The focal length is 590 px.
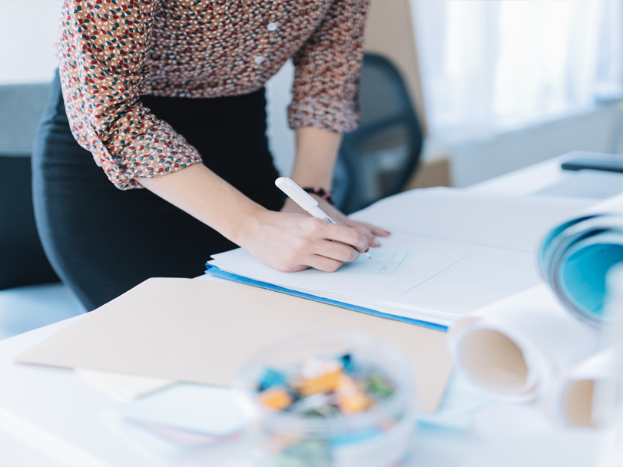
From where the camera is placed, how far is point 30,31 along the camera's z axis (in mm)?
1652

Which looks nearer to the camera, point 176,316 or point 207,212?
point 176,316

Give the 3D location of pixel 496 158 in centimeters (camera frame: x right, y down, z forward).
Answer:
(98, -40, 315)

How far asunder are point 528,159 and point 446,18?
1.20 m

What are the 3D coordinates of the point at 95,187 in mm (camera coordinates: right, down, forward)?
(-348, -75, 951)

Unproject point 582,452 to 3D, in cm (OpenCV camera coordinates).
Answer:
(18, 14, 39)

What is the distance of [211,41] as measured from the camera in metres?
0.86

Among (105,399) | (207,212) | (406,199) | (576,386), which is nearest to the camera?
(576,386)

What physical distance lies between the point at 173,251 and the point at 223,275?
0.34 meters

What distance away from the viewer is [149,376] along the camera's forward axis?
476 millimetres

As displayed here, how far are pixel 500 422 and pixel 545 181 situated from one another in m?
0.99

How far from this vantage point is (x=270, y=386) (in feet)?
1.21

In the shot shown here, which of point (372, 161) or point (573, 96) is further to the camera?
point (573, 96)

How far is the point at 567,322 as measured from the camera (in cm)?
41

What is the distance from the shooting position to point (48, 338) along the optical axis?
55cm

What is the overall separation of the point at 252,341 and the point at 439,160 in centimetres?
216

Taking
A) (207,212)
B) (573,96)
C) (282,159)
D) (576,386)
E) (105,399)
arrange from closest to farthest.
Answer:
(576,386), (105,399), (207,212), (282,159), (573,96)

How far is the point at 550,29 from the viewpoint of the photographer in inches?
127

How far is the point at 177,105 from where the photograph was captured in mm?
958

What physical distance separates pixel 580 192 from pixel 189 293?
88cm

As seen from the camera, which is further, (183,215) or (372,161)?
(372,161)

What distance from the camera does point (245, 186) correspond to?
108 centimetres

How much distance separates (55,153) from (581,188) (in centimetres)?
100
